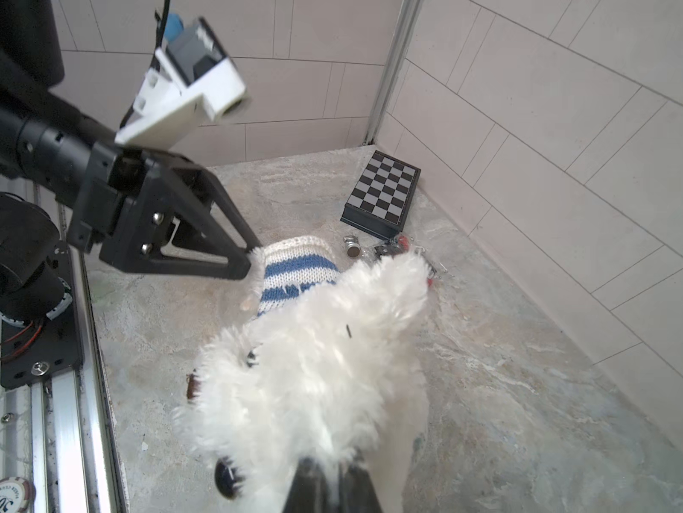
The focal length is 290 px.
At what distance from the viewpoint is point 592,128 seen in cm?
51.1

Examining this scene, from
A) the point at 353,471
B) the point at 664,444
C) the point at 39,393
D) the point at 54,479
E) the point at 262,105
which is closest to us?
the point at 353,471

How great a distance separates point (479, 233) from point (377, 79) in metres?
0.458

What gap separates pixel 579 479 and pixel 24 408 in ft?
2.299

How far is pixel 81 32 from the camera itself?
0.443 metres

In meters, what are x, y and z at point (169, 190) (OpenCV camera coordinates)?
(-0.103, -0.036, 0.169)

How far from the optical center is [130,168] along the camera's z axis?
0.565ft

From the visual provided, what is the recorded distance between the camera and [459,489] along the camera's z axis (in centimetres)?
35.2

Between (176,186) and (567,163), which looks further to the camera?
(567,163)

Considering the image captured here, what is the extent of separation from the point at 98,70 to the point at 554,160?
2.638 ft

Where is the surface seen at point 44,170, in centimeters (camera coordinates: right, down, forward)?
(-19.0, -5.1, 17.6)

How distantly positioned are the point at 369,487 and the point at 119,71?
676 mm

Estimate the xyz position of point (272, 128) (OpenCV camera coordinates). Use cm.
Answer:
(-17.4, -29.1, 72.2)

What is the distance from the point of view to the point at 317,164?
0.721 m

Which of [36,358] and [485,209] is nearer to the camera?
[36,358]

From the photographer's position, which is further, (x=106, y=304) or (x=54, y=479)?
(x=106, y=304)

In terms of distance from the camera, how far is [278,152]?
0.777 m

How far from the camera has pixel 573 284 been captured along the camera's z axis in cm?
57.1

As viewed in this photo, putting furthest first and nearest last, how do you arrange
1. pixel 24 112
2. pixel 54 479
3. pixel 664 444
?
1. pixel 664 444
2. pixel 54 479
3. pixel 24 112

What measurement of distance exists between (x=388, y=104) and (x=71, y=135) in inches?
31.03

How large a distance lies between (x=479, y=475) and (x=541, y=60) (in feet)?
2.068

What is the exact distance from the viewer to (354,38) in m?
0.697

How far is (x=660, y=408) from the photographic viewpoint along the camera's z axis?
50.2 cm
